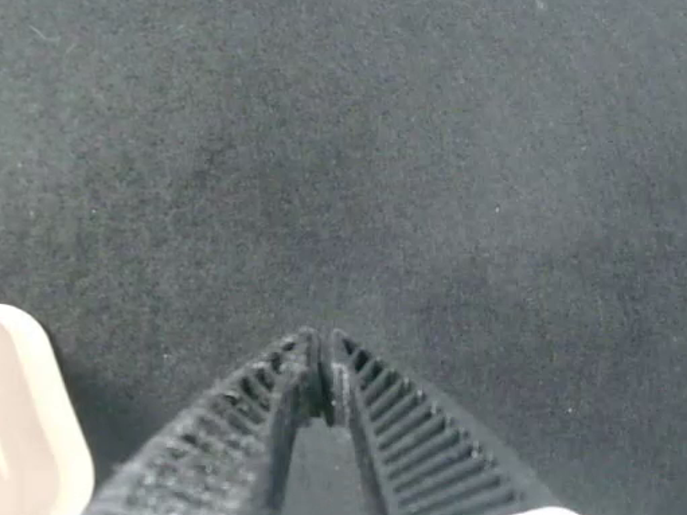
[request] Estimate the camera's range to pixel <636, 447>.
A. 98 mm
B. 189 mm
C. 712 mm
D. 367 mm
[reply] B
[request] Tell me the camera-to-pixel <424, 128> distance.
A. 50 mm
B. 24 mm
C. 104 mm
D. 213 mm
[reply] D
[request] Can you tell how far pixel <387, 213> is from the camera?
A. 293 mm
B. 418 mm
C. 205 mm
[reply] C
